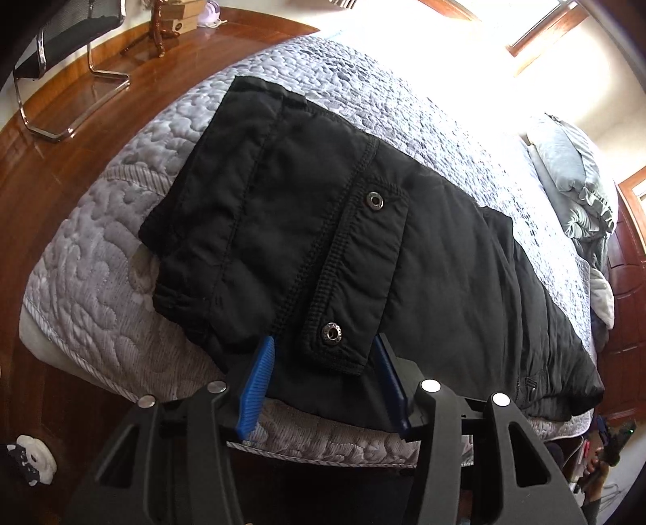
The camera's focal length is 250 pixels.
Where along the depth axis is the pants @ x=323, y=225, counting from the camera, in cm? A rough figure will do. 13cm
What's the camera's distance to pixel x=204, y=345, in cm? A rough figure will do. 12cm
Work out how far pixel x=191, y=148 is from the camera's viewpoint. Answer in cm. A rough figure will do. 16cm
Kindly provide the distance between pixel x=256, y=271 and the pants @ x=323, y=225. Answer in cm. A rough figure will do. 4cm
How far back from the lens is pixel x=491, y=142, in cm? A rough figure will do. 63cm
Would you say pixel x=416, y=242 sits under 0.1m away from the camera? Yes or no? no
